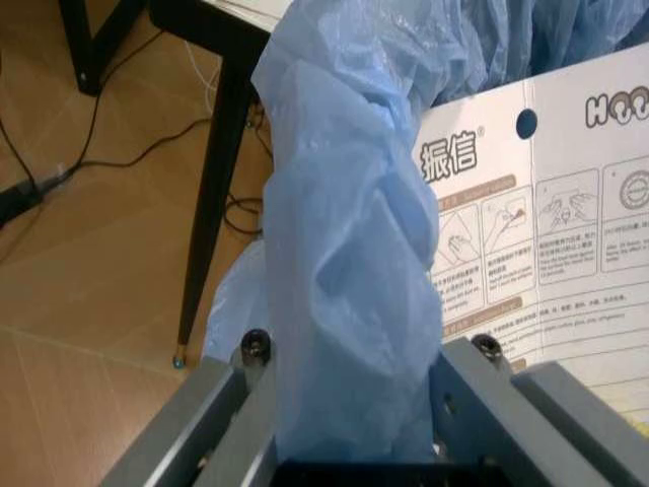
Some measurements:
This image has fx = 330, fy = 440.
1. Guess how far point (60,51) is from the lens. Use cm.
117.6 centimetres
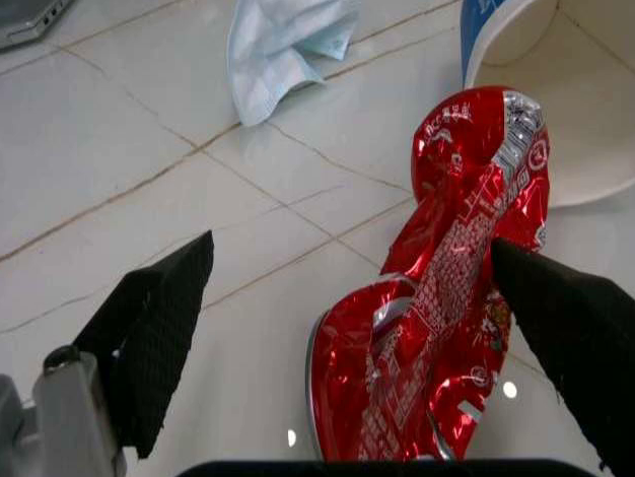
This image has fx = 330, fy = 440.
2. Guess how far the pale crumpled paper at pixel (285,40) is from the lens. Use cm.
25.2 centimetres
